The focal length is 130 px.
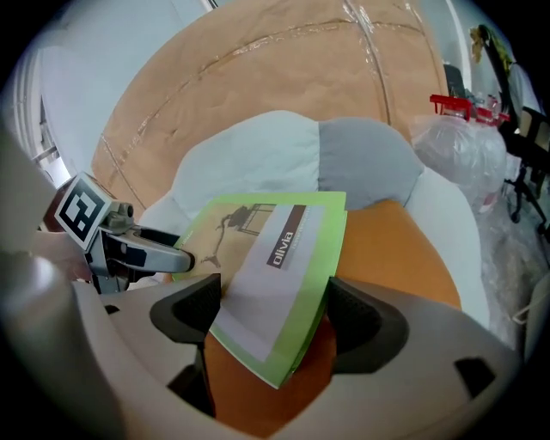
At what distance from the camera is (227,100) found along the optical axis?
0.306 metres

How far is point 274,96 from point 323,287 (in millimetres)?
455

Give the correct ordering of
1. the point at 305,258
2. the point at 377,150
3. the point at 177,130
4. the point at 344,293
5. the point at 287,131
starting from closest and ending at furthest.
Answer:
the point at 344,293, the point at 305,258, the point at 377,150, the point at 287,131, the point at 177,130

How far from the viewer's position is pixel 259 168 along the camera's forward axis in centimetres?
29.2

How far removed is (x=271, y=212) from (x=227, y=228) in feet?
0.151

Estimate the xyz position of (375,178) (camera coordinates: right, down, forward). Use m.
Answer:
(0.193, -0.074, 0.210)

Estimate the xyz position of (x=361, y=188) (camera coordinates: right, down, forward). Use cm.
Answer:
(17.1, -5.5, 22.7)

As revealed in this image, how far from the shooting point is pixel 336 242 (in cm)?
8.0

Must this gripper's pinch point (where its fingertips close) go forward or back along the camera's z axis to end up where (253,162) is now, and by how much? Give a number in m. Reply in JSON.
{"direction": "forward", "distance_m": 0.185}

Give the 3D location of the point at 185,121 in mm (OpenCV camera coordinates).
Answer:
(-310, -328, 336)

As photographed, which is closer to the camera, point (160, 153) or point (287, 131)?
point (287, 131)

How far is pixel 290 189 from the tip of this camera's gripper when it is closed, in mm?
221

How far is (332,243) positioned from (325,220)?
0.74 inches

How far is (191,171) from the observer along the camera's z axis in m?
0.315

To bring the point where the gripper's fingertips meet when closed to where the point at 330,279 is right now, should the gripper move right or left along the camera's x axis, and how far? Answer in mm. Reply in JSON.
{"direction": "right", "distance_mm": 39}

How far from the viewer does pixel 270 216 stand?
0.105 metres

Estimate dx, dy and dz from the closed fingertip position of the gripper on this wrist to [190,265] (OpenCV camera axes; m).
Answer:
(-0.092, 0.004, 0.025)

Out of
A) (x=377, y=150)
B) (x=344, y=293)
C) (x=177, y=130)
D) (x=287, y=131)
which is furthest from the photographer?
(x=177, y=130)

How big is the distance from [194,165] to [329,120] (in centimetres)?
36.6

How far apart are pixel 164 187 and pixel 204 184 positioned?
38.8cm

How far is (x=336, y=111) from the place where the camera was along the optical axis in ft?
1.011

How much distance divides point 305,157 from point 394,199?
0.203 meters

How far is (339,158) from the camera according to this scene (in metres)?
0.244

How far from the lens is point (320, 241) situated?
0.272 feet

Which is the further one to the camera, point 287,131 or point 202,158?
point 202,158

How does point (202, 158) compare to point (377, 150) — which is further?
point (202, 158)

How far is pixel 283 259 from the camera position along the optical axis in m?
0.091
